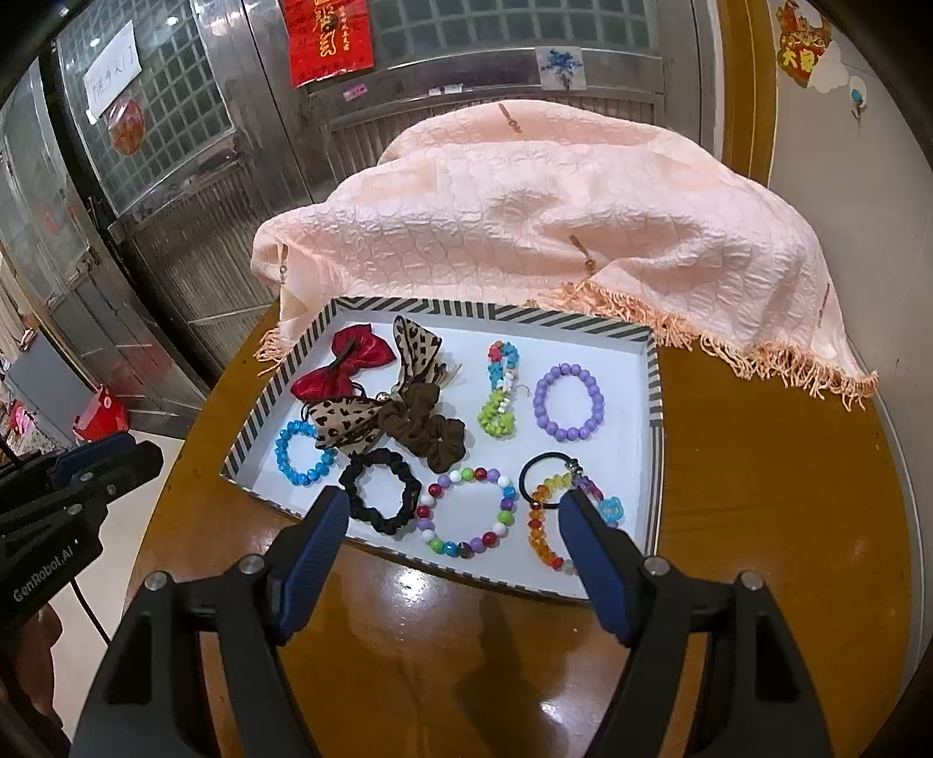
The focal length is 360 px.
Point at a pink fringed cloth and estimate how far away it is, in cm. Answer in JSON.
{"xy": [513, 201], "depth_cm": 33.9}
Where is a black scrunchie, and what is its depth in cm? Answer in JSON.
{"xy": [361, 462], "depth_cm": 27.0}
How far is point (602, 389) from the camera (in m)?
0.285
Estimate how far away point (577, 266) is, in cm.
36.1
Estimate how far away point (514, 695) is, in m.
0.161
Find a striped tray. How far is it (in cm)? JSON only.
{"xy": [623, 456], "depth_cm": 24.6}
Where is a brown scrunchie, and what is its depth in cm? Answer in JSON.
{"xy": [435, 438], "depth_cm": 26.8}
